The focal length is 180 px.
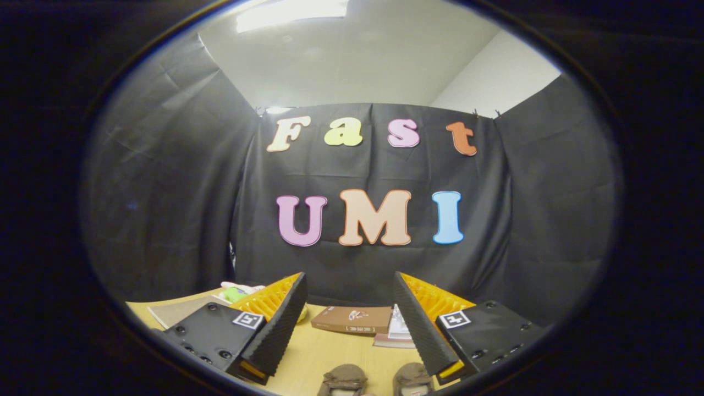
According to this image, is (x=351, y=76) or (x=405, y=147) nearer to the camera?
(x=405, y=147)

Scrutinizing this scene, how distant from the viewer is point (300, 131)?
1153 mm

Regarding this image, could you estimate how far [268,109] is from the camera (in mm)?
1277

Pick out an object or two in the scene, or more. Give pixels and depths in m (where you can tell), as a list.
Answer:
- wooden table (330, 352)
- greyish flat sheet (179, 311)
- flat brown box (352, 319): 0.489 m

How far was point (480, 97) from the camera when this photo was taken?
113.9cm

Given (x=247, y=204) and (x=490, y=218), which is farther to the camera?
(x=247, y=204)

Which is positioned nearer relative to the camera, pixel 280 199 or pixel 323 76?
pixel 280 199

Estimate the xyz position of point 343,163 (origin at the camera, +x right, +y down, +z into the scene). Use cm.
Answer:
(-7.5, -28.0, 102.8)

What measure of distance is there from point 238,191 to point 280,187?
318 millimetres

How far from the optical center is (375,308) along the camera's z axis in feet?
1.84

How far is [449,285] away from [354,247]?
0.55m

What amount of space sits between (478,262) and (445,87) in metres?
2.91

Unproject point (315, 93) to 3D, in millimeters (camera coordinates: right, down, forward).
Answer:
(-634, -2003, 2276)

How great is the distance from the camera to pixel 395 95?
2387 millimetres

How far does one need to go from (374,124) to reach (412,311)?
4.001 feet

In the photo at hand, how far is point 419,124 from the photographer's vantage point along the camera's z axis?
3.454ft

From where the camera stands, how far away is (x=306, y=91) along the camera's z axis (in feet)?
7.17

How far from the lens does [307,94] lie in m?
2.26
